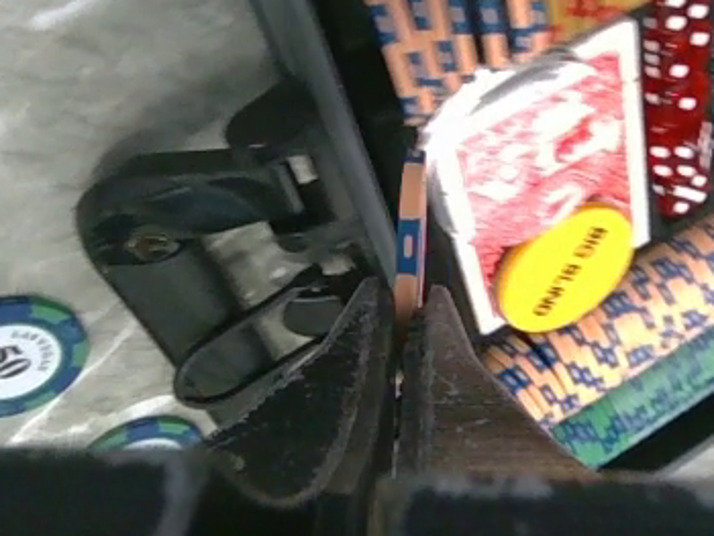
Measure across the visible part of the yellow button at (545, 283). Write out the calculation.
Real size ≈ 4.8 cm
Edge pixels: (499, 311), (631, 233)
Size in the image = √((631 - 499)² + (311 - 233)²) = 153 px
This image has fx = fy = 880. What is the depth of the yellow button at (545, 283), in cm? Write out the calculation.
Depth = focal length · real size / size in the image = 880 · 4.8 / 153 = 27.6 cm
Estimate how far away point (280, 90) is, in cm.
18.3
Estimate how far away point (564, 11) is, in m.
0.191
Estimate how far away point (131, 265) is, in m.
0.208
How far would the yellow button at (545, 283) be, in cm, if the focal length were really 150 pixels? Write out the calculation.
Depth = focal length · real size / size in the image = 150 · 4.8 / 153 = 4.7 cm
